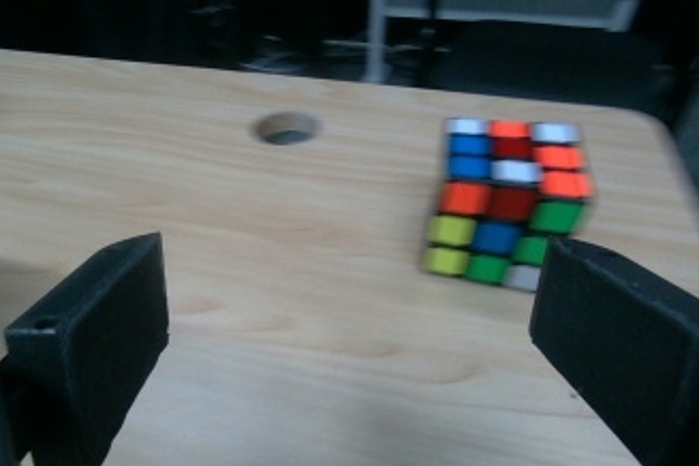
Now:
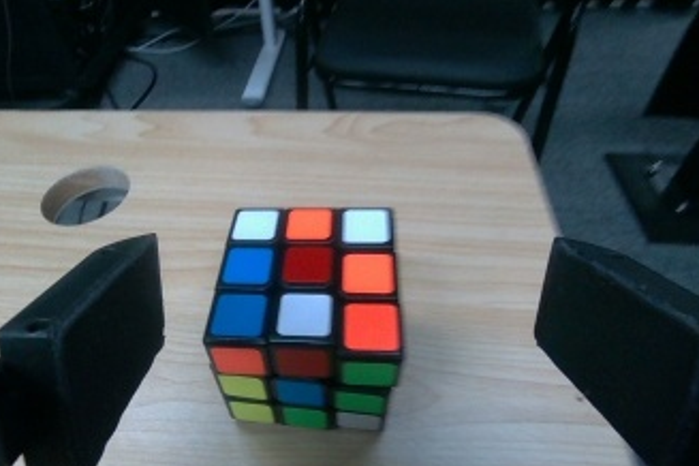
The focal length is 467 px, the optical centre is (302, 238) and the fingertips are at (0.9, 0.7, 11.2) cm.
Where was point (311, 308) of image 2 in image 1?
[519, 169]
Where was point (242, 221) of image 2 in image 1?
[457, 124]
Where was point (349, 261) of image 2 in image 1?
[543, 150]
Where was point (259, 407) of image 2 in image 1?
[455, 255]
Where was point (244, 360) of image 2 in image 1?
[470, 197]
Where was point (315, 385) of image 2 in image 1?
[510, 229]
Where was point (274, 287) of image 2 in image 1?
[489, 157]
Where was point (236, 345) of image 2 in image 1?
[468, 182]
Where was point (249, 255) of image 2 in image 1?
[468, 140]
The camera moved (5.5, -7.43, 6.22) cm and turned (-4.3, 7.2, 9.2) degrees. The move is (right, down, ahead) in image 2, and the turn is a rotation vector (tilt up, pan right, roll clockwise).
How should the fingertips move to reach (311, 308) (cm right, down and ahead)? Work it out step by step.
Match in image 1: (519, 169)
Lens distortion: small
With the camera's turn undone = (519, 169) rotated by (4.3, -7.2, -9.2) degrees = (438, 109)
Parallax in y = 109 - 308 = -199 px
Pixels from centre = 109 - 238 = -129 px
Depth = (focal length * move down - pixels from centre * move ahead) / parallax = (467 * (-7.43) - (-129) * 6.22) / (-199) = (-3469.81 - (-802.38)) / (-199) = -2667.43 / (-199) = 13.4 cm
Right of the camera = (x - centre x) * depth / focal length = (311 - 302) * 13.4 / 467 = 0.3 cm
Down from the camera = (y - centre y) * depth / focal length = (308 - 238) * 13.4 / 467 = 2.0 cm
From the fingertips = (right, down, depth) - fingertips = (0.3, 2.0, 13.4) - (0.9, 0.7, 11.2) = (-0.6, 1.3, 2.2) cm
Would the fingertips close on that exact spot? no
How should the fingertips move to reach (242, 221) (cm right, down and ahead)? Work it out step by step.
Match in image 1: (457, 124)
Lens distortion: small
With the camera's turn undone = (457, 124) rotated by (4.3, -7.2, -9.2) degrees = (375, 72)
Parallax in y = 72 - 221 = -149 px
Pixels from centre = 72 - 238 = -166 px
Depth = (focal length * move down - pixels from centre * move ahead) / parallax = (467 * (-7.43) - (-166) * 6.22) / (-149) = (-3469.81 - (-1032.52)) / (-149) = -2437.29 / (-149) = 16.4 cm
Right of the camera = (x - centre x) * depth / focal length = (242 - 302) * 16.4 / 467 = -2.1 cm
Down from the camera = (y - centre y) * depth / focal length = (221 - 238) * 16.4 / 467 = -0.6 cm
From the fingertips = (right, down, depth) - fingertips = (-2.1, -0.6, 16.4) - (0.9, 0.7, 11.2) = (-3.0, -1.3, 5.2) cm
Would the fingertips close on that exact spot? no
